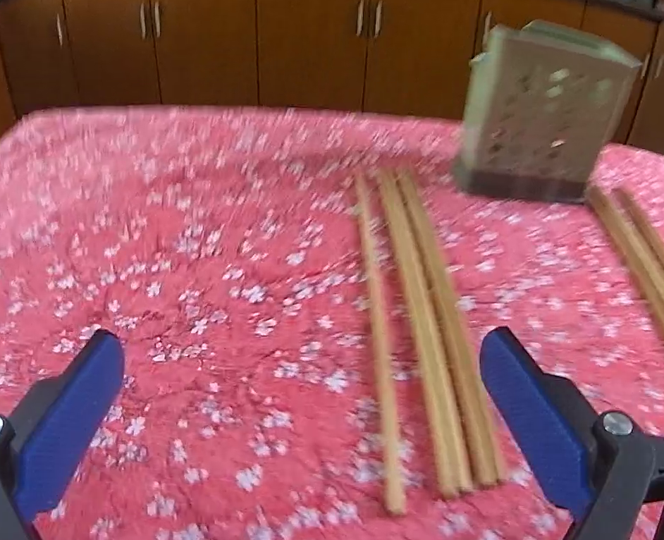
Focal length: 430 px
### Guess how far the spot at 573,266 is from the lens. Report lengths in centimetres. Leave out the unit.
29.7

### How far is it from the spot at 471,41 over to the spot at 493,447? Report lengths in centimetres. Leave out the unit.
148.1

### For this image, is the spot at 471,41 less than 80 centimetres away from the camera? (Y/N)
N

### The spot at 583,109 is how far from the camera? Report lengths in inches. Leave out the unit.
11.7

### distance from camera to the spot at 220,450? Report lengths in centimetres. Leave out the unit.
19.1

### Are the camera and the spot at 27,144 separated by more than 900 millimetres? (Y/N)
N

